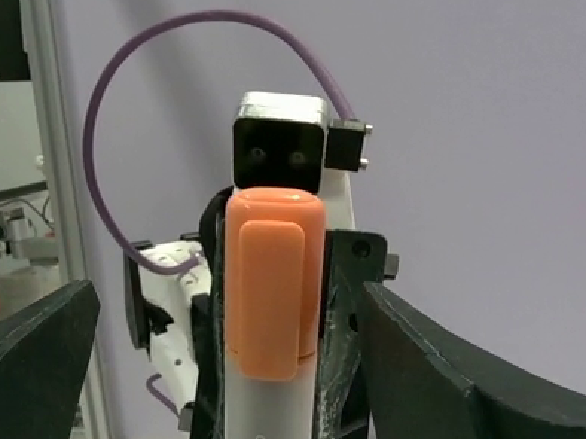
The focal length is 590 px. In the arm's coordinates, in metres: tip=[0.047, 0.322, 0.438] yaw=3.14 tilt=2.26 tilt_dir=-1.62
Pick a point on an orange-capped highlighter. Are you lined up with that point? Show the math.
Orange-capped highlighter: pixel (274, 231)
Spot straight below the gripper: (231, 401)
Gap right in the image ≈ 0.013 m
Gap up in the image ≈ -0.005 m (as if seen from straight overhead; perspective puts the point's pixel above the landing spot)
Image right, in the arm's axes = (cos(yaw), sin(yaw)) = (cos(3.14), sin(3.14)) = (-1.000, 0.002)
Image up, in the arm's axes = (-sin(yaw), cos(yaw)) = (-0.002, -1.000)
Move = gap right · image right + gap up · image up = 0.013 · (-1.000, 0.002) + (-0.005) · (-0.002, -1.000) = (-0.013, 0.005) m
New position = tip + move = (0.047, 0.322) + (-0.013, 0.005) = (0.034, 0.327) m
Distance to move = √((-0.013)² + 0.005²) = 0.014 m
Lined up (within 0.02 m)? 0.014 < 0.02, so yes
